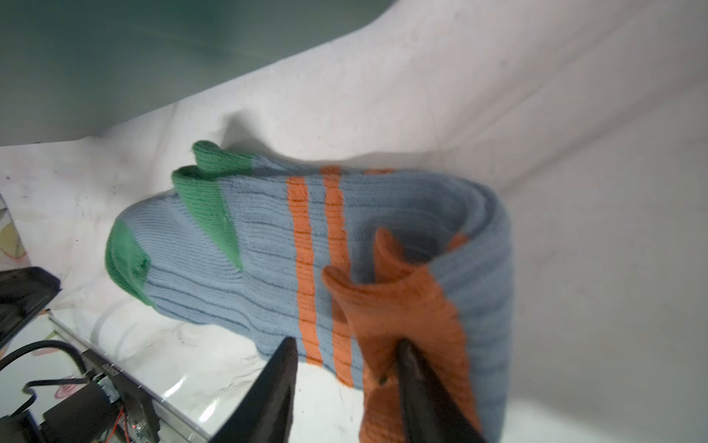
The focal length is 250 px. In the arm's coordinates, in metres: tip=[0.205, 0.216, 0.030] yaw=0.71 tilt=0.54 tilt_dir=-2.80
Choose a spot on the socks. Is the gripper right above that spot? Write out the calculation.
Socks: pixel (267, 246)
Going straight down, the gripper lands at: (356, 329)
Error right in the image ≈ -0.044 m
Error up in the image ≈ 0.029 m
Image right, in the arm's axes = (cos(yaw), sin(yaw)) = (cos(0.71), sin(0.71)) = (0.758, 0.652)
Image up, in the arm's axes = (-sin(yaw), cos(yaw)) = (-0.652, 0.758)
Move = error right × image right + error up × image up = -0.044 × (0.758, 0.652) + 0.029 × (-0.652, 0.758) = (-0.052, -0.007) m
Goal = tip + move = (0.205, 0.216) + (-0.052, -0.007) = (0.153, 0.209) m
Distance to move = √((-0.052)² + (-0.007)²) = 0.052 m
Lined up (within 0.02 m)? 0.052 ≥ 0.02, so no
